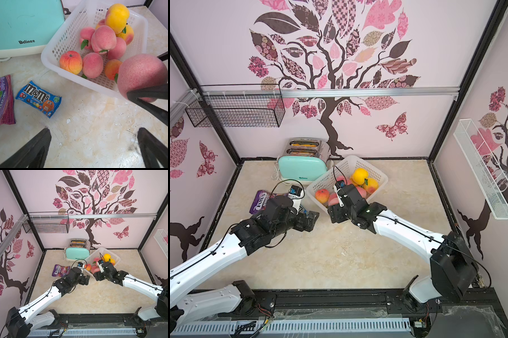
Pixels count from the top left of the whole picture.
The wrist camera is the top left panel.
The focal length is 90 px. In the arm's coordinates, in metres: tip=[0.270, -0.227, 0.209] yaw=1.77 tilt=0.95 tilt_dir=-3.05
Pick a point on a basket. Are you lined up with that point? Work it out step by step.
Basket: at (51, 58)
Where the gripper would land if it went straight down: (82, 133)
Error right in the picture ≈ -0.096 m
Error up in the picture ≈ 0.163 m
Picture right, in the arm's axes = (cos(yaw), sin(yaw)) = (cos(1.77), sin(1.77)) = (-0.198, 0.980)
Picture up, in the arm's axes = (-sin(yaw), cos(yaw)) = (-0.980, -0.198)
Move = error right × picture right + error up × picture up = -0.096 × (-0.198, 0.980) + 0.163 × (-0.980, -0.198) = (-0.141, -0.126) m
Goal = tip + move = (0.270, -0.227) + (-0.141, -0.126) = (0.129, -0.353) m
Distance to move = √((-0.141)² + (-0.126)²) = 0.189 m
Lined up (within 0.02 m)? 0.189 ≥ 0.02, so no
